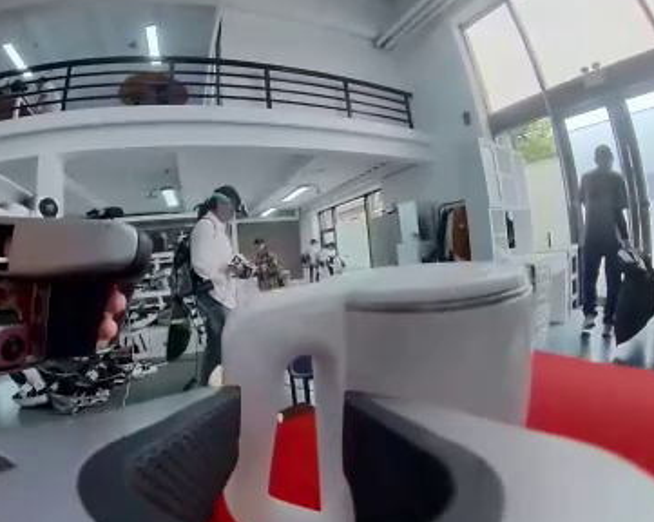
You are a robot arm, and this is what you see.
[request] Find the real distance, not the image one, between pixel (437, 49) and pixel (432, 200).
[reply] around 7.0ft
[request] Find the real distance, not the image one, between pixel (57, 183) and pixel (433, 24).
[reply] around 16.5ft
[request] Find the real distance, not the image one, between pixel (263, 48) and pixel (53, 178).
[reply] around 9.5ft
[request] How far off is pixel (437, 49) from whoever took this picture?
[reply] around 10.2ft
